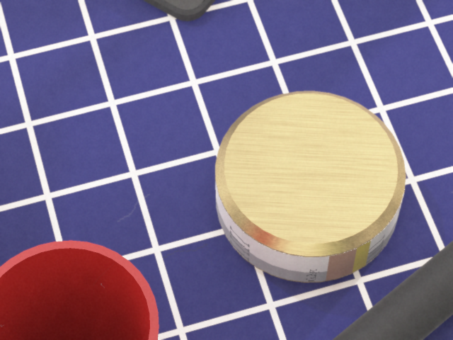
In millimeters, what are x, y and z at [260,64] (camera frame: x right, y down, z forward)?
(17, -53, 608)

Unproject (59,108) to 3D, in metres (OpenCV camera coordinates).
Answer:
(-0.082, -0.030, 0.596)

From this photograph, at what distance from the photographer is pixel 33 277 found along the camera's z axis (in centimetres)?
44.3

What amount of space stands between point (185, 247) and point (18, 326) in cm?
11.9

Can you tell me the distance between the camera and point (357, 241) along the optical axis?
522 millimetres

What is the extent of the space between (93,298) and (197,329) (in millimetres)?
86

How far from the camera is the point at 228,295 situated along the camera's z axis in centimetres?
54.5

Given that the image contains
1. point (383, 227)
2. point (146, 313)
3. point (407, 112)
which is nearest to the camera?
point (146, 313)

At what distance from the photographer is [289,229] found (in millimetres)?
522

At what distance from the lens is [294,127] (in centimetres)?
54.8

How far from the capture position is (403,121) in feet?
1.938

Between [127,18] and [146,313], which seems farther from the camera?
[127,18]

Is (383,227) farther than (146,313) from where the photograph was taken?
Yes

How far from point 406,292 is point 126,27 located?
0.673 feet

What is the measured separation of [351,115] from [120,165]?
4.45 inches

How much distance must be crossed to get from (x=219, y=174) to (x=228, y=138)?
0.061 ft

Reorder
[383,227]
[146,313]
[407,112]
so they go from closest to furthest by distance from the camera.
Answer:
1. [146,313]
2. [383,227]
3. [407,112]

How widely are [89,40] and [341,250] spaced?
0.599 ft

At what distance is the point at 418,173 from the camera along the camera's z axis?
0.576m

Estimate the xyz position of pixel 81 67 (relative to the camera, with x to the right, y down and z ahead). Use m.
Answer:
(-0.073, -0.051, 0.608)

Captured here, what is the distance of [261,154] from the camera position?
0.541m

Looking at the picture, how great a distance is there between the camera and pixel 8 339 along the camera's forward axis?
0.453 meters
